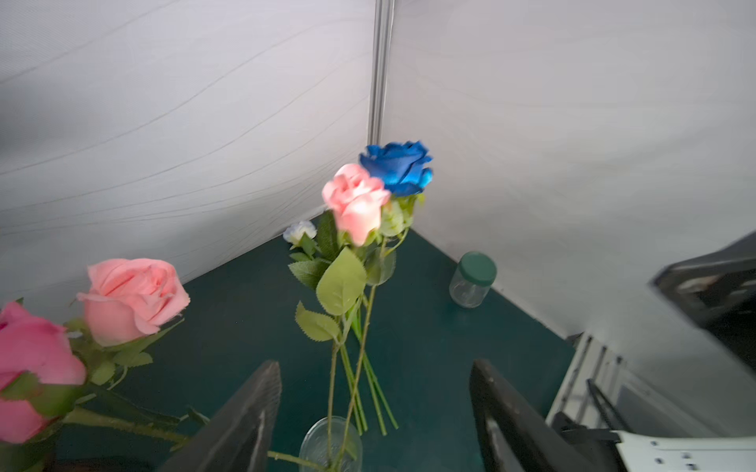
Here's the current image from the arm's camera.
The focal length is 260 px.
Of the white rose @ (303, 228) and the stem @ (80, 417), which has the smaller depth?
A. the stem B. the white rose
A
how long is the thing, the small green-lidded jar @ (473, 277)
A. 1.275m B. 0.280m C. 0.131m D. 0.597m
C
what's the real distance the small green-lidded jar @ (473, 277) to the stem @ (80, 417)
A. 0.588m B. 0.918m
A
